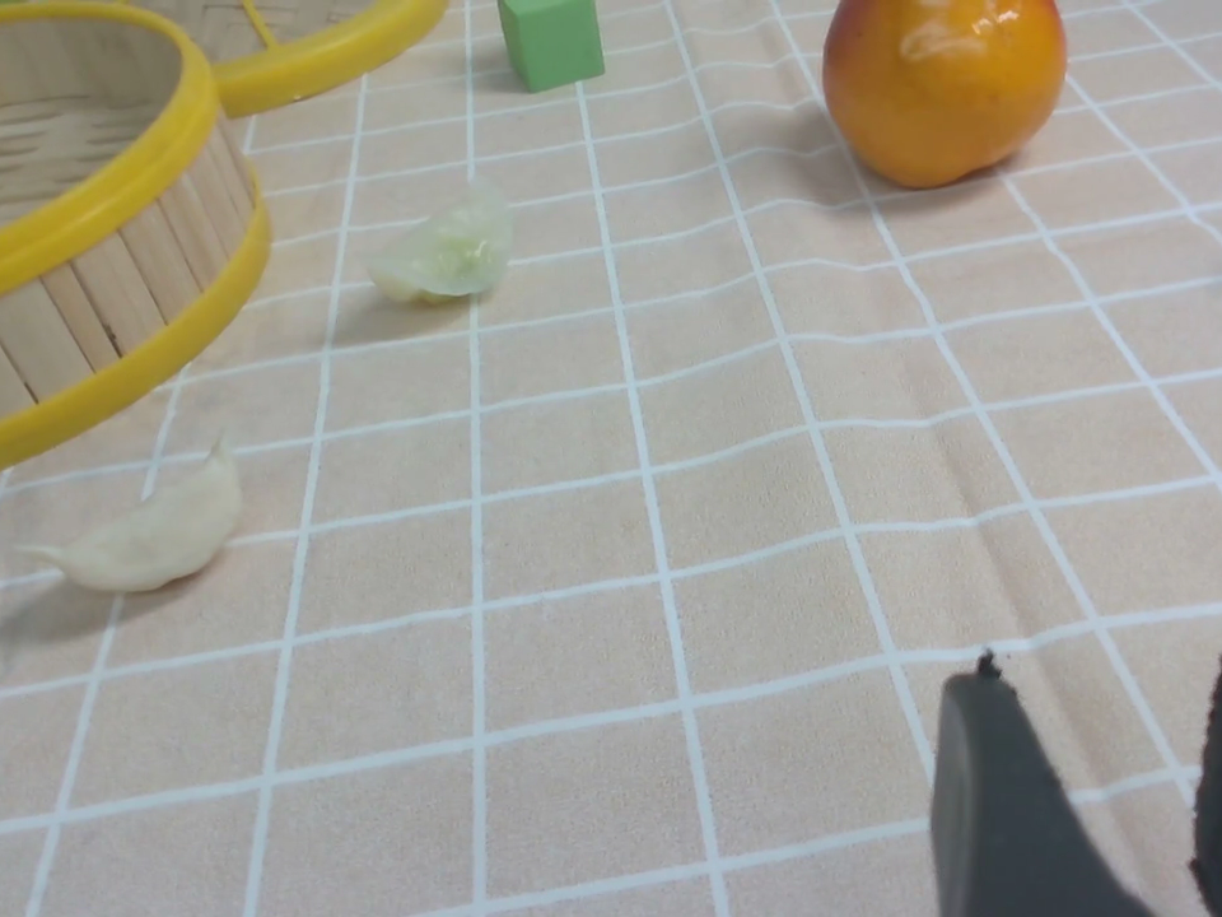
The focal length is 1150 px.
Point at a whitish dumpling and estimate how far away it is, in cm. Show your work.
Location: (153, 536)
Edge pixels: (69, 579), (240, 487)
Apparent size = sqrt((240 - 69)**2 + (579 - 487)**2) = 194 px
Real size ~ 4.9 cm
Depth = focal length * real size / apparent size = 1150 * 4.9 / 194 = 29.0 cm
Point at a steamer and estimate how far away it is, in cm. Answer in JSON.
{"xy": [5, 255], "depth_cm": 32.8}
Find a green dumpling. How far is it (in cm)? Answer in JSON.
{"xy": [444, 251], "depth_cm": 39.4}
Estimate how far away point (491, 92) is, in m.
0.51
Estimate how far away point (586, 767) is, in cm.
25.4
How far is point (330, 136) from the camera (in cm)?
49.5
